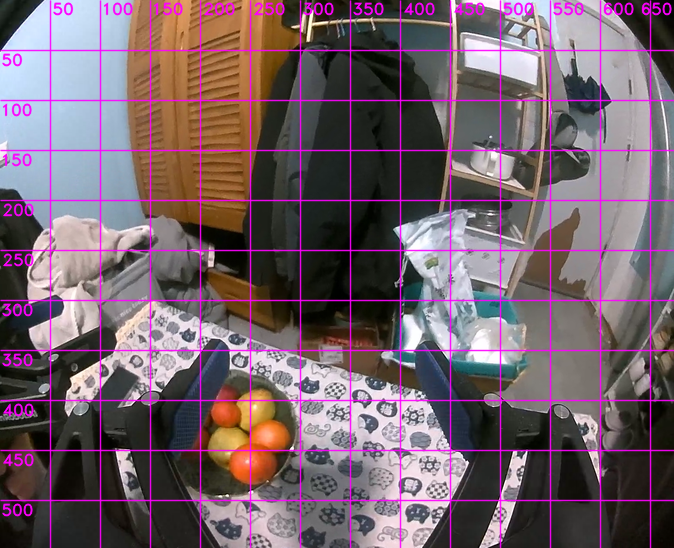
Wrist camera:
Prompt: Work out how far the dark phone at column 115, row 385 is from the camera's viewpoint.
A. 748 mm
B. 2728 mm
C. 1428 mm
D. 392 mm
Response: D

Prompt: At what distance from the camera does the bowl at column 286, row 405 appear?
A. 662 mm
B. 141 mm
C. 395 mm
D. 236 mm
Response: C

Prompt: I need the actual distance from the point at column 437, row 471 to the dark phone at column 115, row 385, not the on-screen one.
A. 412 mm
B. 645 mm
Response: B

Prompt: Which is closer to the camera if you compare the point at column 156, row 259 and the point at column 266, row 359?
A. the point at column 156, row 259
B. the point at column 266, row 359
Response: B

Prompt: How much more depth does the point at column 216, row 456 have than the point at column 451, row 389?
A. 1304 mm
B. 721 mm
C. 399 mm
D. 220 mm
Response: D

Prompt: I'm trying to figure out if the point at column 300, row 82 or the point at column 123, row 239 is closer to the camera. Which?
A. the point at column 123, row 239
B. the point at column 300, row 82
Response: B

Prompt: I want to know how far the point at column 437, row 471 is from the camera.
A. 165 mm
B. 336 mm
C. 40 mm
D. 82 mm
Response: B

